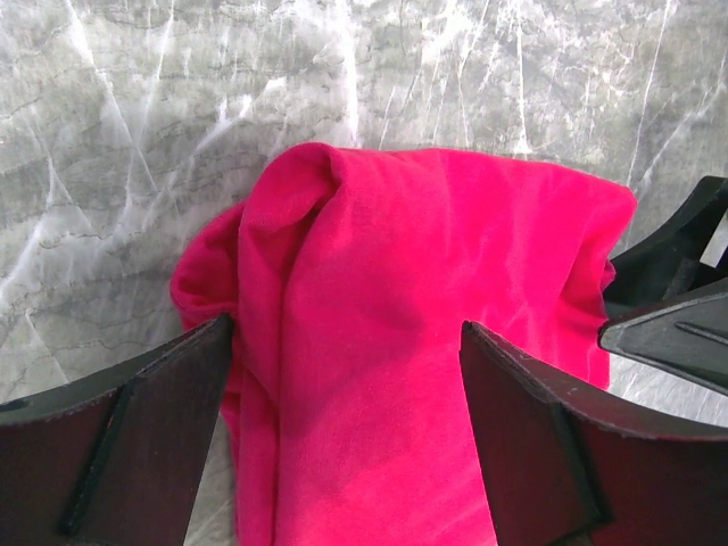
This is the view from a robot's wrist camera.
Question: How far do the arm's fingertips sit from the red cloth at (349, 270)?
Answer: 2.0 cm

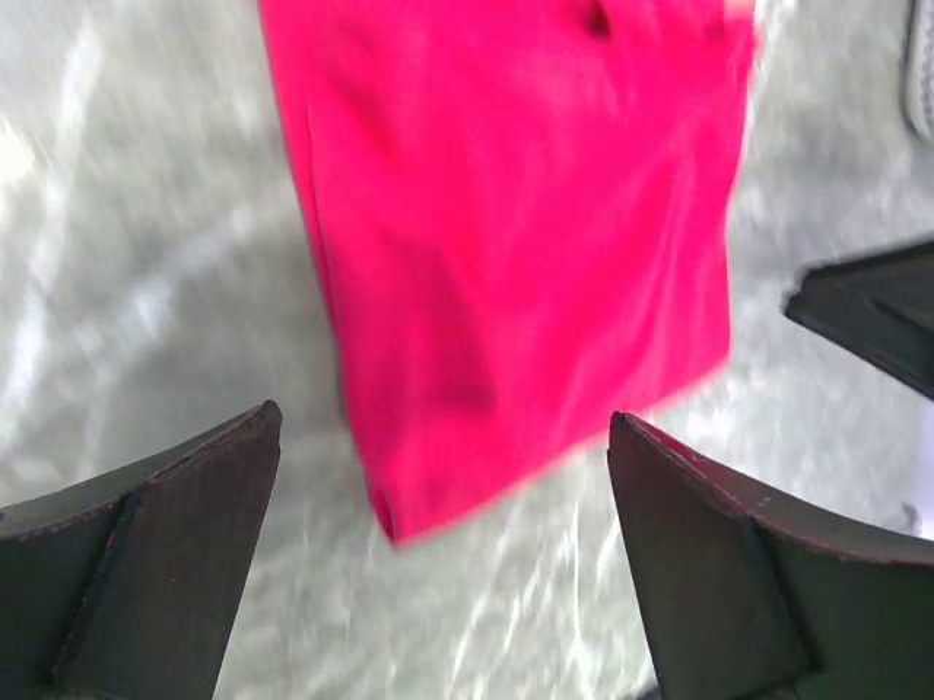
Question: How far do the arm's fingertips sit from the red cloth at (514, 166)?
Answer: 10.8 cm

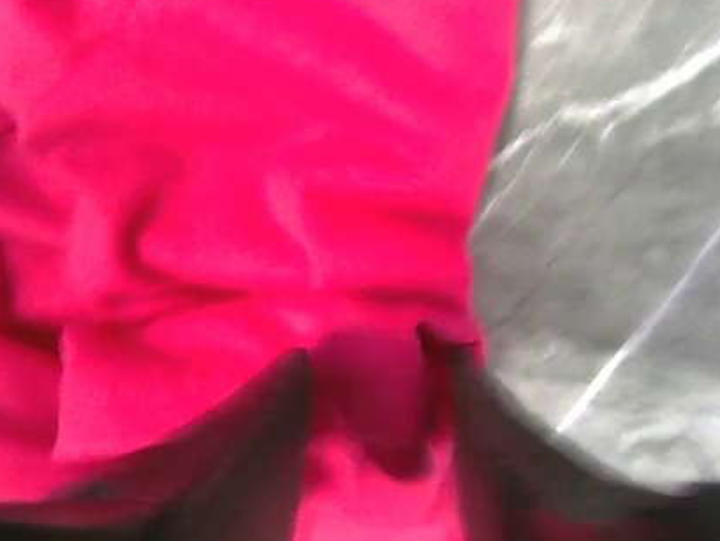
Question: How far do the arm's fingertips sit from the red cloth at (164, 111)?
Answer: 6.9 cm

